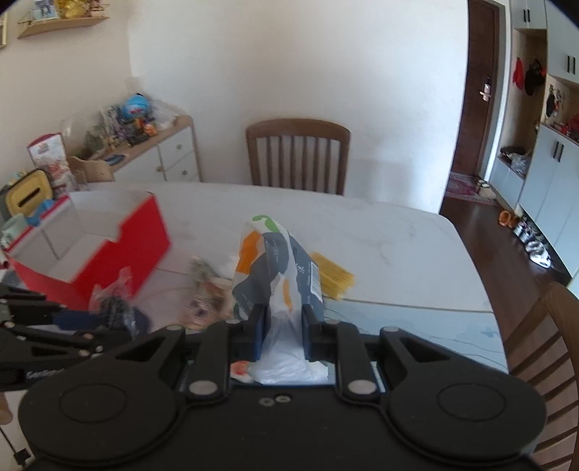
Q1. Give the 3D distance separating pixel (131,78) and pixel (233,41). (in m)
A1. 0.594 meters

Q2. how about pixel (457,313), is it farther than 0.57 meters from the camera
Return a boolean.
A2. False

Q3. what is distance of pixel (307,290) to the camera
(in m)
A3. 0.136 meters

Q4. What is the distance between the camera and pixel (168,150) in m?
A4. 1.056 meters

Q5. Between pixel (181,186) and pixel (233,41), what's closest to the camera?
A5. Pixel (181,186)

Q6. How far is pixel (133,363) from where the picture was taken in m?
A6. 0.061 meters

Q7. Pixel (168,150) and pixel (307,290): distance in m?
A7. 1.146 meters

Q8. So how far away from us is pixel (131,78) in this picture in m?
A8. 1.049 meters

